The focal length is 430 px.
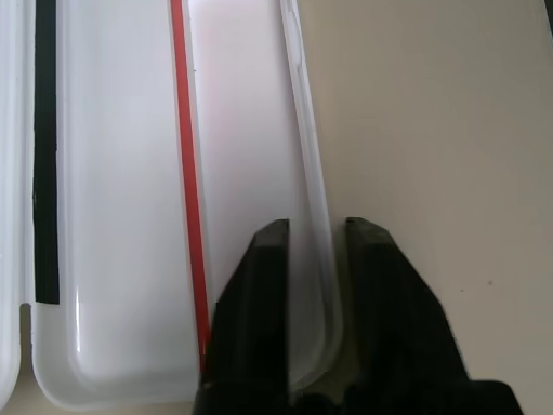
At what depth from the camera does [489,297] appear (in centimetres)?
11.5

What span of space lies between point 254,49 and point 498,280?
0.103 meters

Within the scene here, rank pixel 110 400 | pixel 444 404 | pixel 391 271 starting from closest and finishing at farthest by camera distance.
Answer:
pixel 444 404 → pixel 391 271 → pixel 110 400

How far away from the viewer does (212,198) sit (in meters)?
0.132

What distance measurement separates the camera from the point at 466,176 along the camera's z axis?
123 millimetres

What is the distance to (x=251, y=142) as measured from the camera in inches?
5.28

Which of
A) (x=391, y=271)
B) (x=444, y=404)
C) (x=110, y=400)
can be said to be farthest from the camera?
(x=110, y=400)

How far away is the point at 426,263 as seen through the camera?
0.120m

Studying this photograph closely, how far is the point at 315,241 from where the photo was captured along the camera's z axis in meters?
0.124

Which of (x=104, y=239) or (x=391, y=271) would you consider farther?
(x=104, y=239)

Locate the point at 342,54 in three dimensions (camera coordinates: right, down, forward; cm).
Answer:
(2.2, -5.0, 13.8)

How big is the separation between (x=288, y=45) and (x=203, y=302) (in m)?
0.085

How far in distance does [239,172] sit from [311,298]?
44mm

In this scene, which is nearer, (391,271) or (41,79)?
(391,271)

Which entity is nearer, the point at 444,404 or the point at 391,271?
the point at 444,404

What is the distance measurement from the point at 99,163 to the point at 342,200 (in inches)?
3.11

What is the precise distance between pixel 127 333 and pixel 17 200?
0.170 feet

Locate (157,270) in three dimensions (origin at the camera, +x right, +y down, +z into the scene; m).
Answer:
(-0.036, 0.019, 0.129)

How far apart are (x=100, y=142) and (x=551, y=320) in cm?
14.4

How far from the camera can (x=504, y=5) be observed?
5.23 inches

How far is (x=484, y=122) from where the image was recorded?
0.413 ft

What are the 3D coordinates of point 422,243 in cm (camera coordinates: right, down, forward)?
(4.2, 1.0, 12.1)

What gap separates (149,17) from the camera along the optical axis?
5.89 inches
